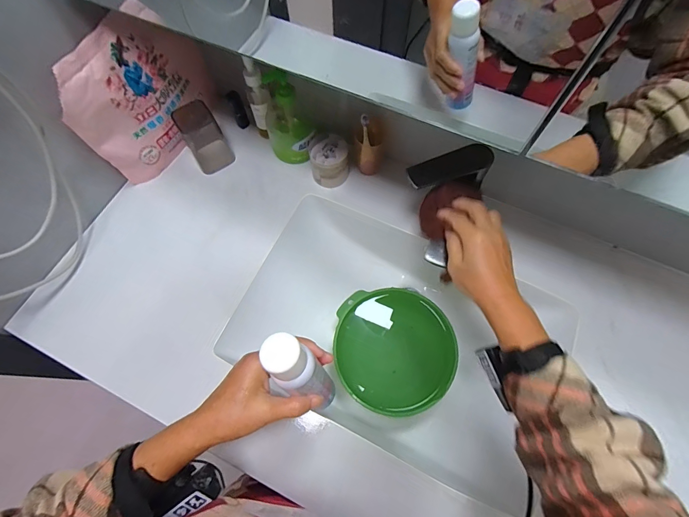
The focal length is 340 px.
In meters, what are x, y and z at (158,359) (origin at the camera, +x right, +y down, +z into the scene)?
(-0.318, 0.172, 0.590)

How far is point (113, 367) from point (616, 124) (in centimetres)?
77.9

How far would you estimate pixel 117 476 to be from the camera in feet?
0.960

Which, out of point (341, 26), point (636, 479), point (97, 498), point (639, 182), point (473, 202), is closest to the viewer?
point (636, 479)

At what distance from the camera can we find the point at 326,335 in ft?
2.012

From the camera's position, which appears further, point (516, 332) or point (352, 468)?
point (352, 468)

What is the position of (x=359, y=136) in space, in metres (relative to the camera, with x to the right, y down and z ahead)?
(0.024, -0.196, 0.554)

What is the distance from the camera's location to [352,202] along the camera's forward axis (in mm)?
609

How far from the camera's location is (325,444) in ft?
1.460

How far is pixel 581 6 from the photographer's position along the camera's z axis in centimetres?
49.8

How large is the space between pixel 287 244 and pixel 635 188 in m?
0.595

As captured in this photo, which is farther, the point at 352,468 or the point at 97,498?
the point at 352,468

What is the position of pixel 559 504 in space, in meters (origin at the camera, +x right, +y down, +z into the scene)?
(0.166, 0.189, 0.266)

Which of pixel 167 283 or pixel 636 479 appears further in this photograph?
pixel 167 283

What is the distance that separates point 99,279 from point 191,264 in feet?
0.461

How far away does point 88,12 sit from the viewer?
443 millimetres

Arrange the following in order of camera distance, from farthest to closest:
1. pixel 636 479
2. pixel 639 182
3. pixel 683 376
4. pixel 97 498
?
pixel 639 182 → pixel 683 376 → pixel 97 498 → pixel 636 479

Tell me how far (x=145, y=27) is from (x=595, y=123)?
1.994 feet

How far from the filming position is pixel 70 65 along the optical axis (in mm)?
426

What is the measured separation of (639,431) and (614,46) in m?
0.572

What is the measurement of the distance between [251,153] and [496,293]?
47.7 cm

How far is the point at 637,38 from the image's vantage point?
50.7 centimetres

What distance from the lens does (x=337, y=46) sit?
2.427ft
